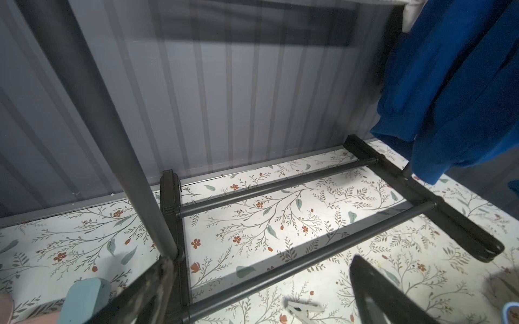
Q1. What forward advance puts the fingertips level with the grey clothespin at (305,308), in cm?
A1. 8.9

Q2. Must the end effector translate rightward to align with the grey clothespin at (305,308)? Yes or no?
A2. yes

Q3. How much do I need to move up or down, in my own frame, to center the gripper on the grey clothespin at (305,308), in cm?
A3. down: 22.1

